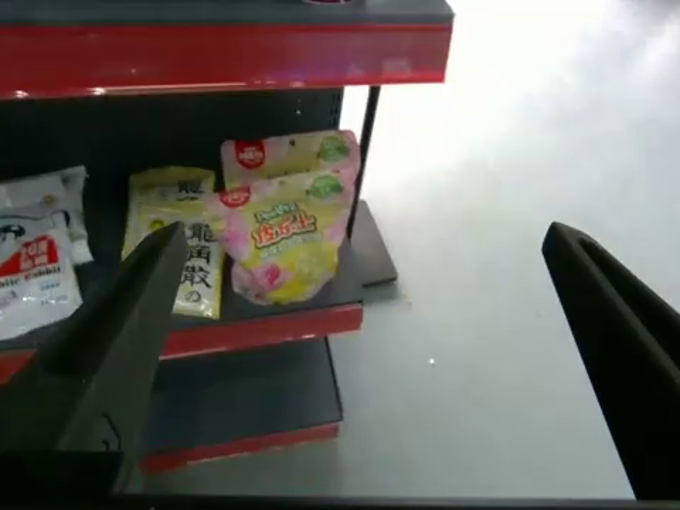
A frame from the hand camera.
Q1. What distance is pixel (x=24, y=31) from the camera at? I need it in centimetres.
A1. The depth is 27 centimetres.

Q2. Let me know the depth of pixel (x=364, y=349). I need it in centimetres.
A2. Looks like 123 centimetres.

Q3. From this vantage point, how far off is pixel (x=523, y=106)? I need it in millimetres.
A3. 1896 millimetres or so.

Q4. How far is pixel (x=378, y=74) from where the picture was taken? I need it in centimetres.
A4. Pixel (x=378, y=74) sits about 34 centimetres away.

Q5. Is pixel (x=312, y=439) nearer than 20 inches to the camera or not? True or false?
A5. false

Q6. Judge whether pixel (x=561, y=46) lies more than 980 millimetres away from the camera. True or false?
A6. true

